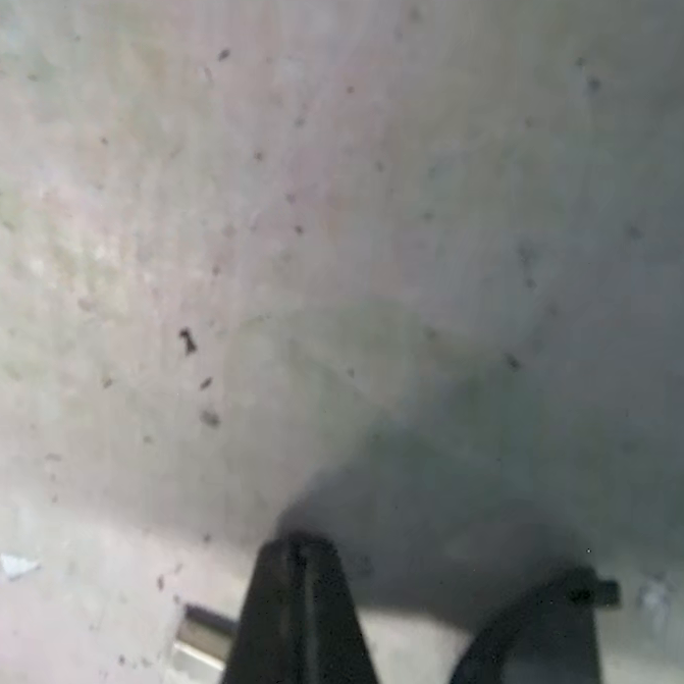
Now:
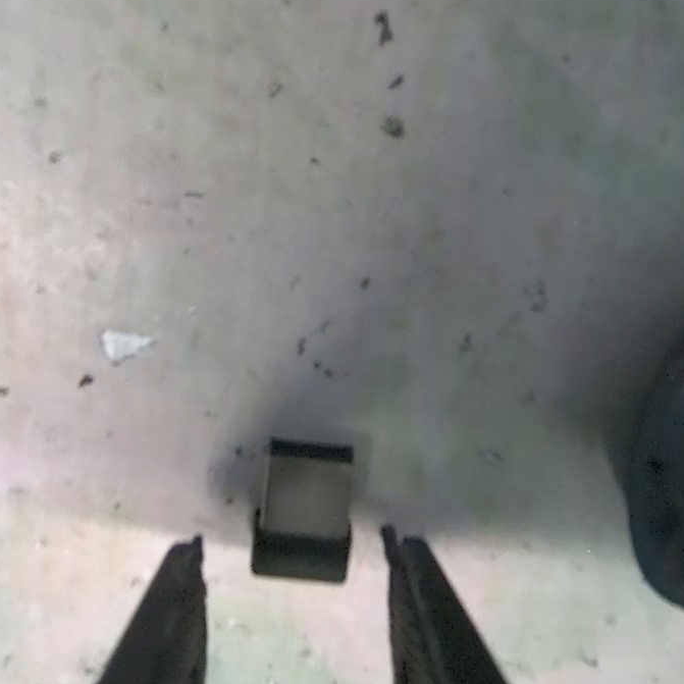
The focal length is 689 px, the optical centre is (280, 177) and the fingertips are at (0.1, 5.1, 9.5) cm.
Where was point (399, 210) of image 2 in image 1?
[225, 483]
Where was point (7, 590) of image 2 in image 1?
out of view
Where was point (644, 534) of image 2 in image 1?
out of view
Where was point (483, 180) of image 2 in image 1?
[295, 466]
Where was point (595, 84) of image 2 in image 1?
[383, 395]
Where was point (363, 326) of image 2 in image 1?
[210, 572]
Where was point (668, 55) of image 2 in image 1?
[446, 375]
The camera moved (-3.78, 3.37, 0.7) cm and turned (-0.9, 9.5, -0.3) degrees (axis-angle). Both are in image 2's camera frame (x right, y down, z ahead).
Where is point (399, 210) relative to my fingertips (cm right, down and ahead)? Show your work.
Same point in image 1: (225, 483)
Lens distortion: small
Corrected for the turn = (225, 483) rotated by (0.9, -9.5, 0.3) degrees = (107, 478)
Disparity in x = 107 - 399 = -292 px
Pixels from centre = 107 - 280 = -173 px
Depth = (focal length * move right - pixels from centre * move ahead) / disparity = (689 * (-3.78) - (-173) * 0.7) / (-292) = (-2604.42 - (-121.1)) / (-292) = -2483.32 / (-292) = 8.5 cm
Right of the camera = (x - centre x) * depth / focal length = (399 - 280) * 8.5 / 689 = 1.5 cm
Down from the camera = (y - centre y) * depth / focal length = (210 - 177) * 8.5 / 689 = 0.4 cm
Offset = (right, down, depth) - fingertips = (1.5, 0.4, 8.5) - (0.1, 5.1, 9.5) = (1.4, -4.7, -1.0) cm
Between the fingers? no
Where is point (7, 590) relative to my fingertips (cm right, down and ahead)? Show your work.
Same point in image 1: out of view, so can't triangulate
Depth by eye: about 11.0 cm
Right of the camera: about -4.4 cm
Down from the camera: about 6.2 cm
Offset = (right, down, depth) - fingertips = (-4.4, 6.2, 11.0) - (0.1, 5.1, 9.5) = (-4.5, 1.1, 1.5) cm
Between the fingers? maybe
